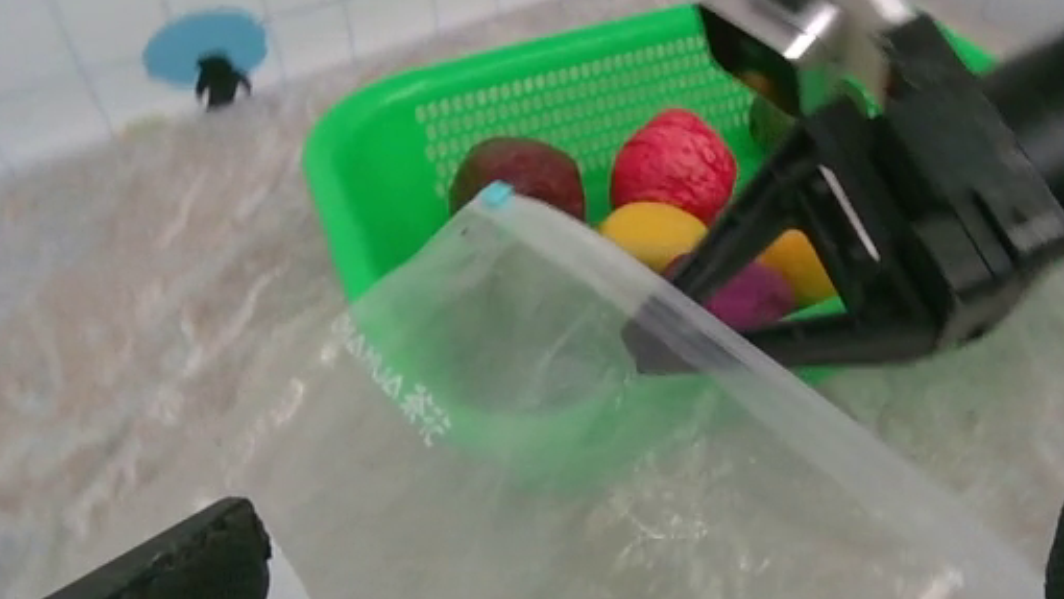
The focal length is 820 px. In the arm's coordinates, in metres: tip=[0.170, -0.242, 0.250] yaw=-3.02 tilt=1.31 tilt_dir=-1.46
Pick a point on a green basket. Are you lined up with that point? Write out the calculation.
Green basket: pixel (547, 99)
Spot straight below the gripper: below the picture
Offset right in the picture: about -0.056 m
Offset up in the picture: about 0.380 m
Picture right, in the arm's axes = (cos(yaw), sin(yaw)) = (cos(-3.02), sin(-3.02)) = (-0.993, -0.121)
Picture up, in the arm's axes = (-sin(yaw), cos(yaw)) = (0.121, -0.993)
Move = offset right * picture right + offset up * picture up = -0.056 * (-0.993, -0.121) + 0.380 * (0.121, -0.993) = (0.102, -0.371) m
Goal = tip + move = (0.170, -0.242) + (0.102, -0.371) = (0.272, -0.613) m
Distance to move = sqrt(0.102^2 + (-0.371)^2) = 0.385 m
Lined up (within 0.02 m)? 0.385 >= 0.02, so no
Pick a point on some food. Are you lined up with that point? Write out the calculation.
Food: pixel (670, 161)
Spot straight below the gripper: below the picture
Offset right in the picture: about 0.016 m
Offset up in the picture: about 0.318 m
Picture right, in the arm's axes = (cos(yaw), sin(yaw)) = (cos(-3.02), sin(-3.02)) = (-0.993, -0.121)
Picture up, in the arm's axes = (-sin(yaw), cos(yaw)) = (0.121, -0.993)
Move = offset right * picture right + offset up * picture up = 0.016 * (-0.993, -0.121) + 0.318 * (0.121, -0.993) = (0.023, -0.318) m
Goal = tip + move = (0.170, -0.242) + (0.023, -0.318) = (0.193, -0.560) m
Distance to move = sqrt(0.023^2 + (-0.318)^2) = 0.319 m
Lined up (within 0.02 m)? 0.319 >= 0.02, so no
